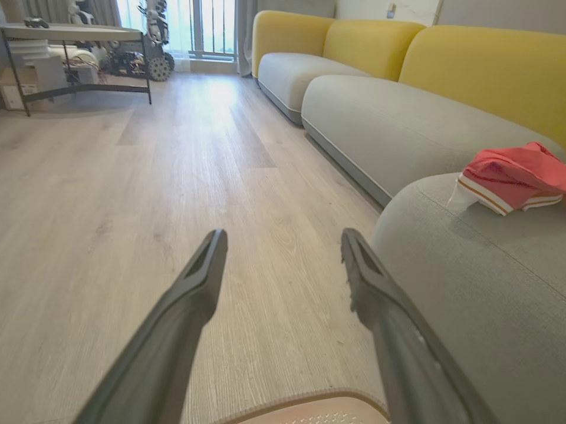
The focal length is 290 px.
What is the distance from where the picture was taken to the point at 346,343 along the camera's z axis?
2.059ft

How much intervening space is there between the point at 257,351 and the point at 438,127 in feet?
2.59

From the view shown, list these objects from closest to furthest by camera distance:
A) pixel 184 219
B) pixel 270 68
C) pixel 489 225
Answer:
1. pixel 489 225
2. pixel 184 219
3. pixel 270 68

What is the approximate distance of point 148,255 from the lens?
2.640 ft

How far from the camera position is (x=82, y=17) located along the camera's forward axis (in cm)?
229.9

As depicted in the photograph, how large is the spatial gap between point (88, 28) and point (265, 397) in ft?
6.96

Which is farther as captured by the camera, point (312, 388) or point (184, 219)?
point (184, 219)

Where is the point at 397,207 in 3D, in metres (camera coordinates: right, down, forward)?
(0.229, -0.009, 0.570)

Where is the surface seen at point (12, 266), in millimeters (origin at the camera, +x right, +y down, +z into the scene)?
(-691, 140, 731)

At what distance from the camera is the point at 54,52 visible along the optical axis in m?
1.72

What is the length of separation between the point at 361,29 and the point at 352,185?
1.42 meters

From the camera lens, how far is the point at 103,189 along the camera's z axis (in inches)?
41.77

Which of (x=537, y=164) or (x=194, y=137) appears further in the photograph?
(x=194, y=137)

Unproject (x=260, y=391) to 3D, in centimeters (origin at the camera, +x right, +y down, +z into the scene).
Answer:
(-4.2, 33.2, 53.6)

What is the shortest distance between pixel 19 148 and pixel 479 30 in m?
2.16

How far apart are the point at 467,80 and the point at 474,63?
7.4 centimetres

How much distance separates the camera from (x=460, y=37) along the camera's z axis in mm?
1282

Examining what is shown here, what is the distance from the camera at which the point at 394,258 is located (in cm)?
56.2

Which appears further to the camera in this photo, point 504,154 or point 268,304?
point 268,304

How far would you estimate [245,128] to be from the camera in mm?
1748

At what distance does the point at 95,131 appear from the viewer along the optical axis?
1.53 meters

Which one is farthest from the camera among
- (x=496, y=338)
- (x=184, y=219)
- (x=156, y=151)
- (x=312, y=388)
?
(x=156, y=151)

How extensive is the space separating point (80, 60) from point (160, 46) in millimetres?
723
